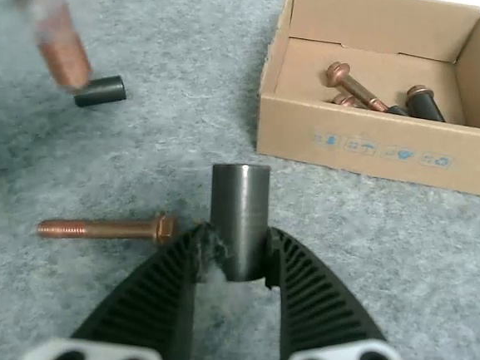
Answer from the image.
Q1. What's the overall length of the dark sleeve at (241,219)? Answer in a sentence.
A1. The length of the dark sleeve at (241,219) is about 3.8 cm.

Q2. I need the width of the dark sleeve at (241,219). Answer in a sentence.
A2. For the dark sleeve at (241,219), the width is 2.0 cm.

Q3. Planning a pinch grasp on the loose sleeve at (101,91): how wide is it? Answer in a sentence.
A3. A grasp on the loose sleeve at (101,91) requires a jaw opening of about 1.8 cm.

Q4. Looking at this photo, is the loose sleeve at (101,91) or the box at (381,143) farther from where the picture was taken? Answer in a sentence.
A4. Between the loose sleeve at (101,91) and the box at (381,143), the greater distance from the camera belongs to the loose sleeve.

